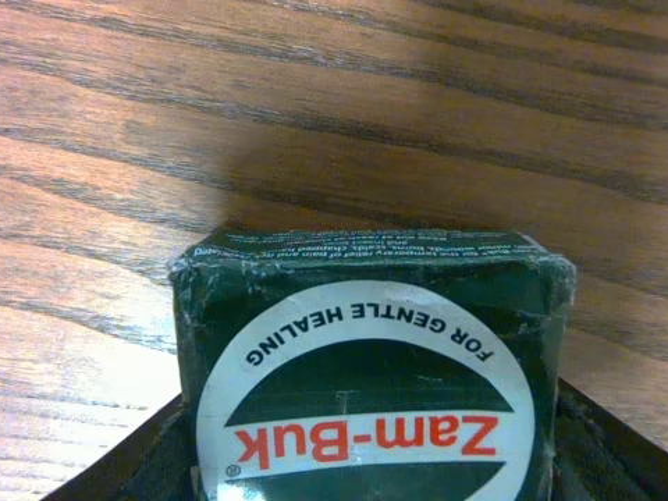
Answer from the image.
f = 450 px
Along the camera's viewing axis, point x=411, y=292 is 6.9 centimeters out.
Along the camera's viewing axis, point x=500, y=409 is 7.2 centimeters out.
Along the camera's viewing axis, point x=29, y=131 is 9.1 centimeters out.
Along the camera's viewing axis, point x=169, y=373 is 10.0 centimeters out.
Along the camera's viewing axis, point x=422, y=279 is 6.9 centimeters out.
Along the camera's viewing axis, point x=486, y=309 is 6.9 centimeters out.
